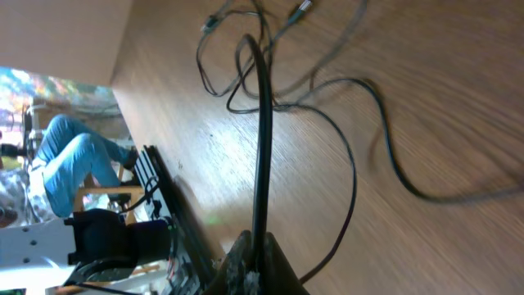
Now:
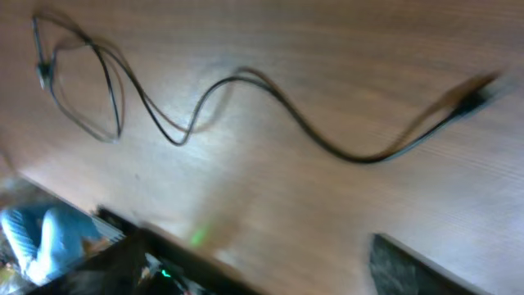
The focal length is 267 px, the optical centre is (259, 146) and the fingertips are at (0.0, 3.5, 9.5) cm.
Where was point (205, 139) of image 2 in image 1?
[292, 123]
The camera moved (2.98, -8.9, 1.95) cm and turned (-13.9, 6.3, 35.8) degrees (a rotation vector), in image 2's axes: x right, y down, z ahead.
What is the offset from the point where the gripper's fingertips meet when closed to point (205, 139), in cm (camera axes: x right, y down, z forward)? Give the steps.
Match in image 1: (292, 123)
Lens distortion: small
With the camera's turn undone = (292, 123) rotated by (13.9, -6.3, -35.8) degrees = (224, 52)
Parallax in y = 52 - 139 = -87 px
Pixels from centre = 52 - 146 = -94 px
Depth = (focal length × move down - pixels from centre × move ahead) / parallax = (267 × (-8.9) - (-94) × 1.95) / (-87) = (-2376.3 - (-183.3)) / (-87) = -2193 / (-87) = 25.2 cm
Right of the camera = (x - centre x) × depth / focal length = (205 - 259) × 25.2 / 267 = -5.1 cm
Down from the camera = (y - centre y) × depth / focal length = (139 - 146) × 25.2 / 267 = -0.7 cm
Offset = (right, down, depth) - fingertips = (-5.1, -0.7, 25.2) - (0.0, 3.5, 9.5) = (-5.1, -4.2, 15.7) cm
Would the fingertips close on that exact spot? no
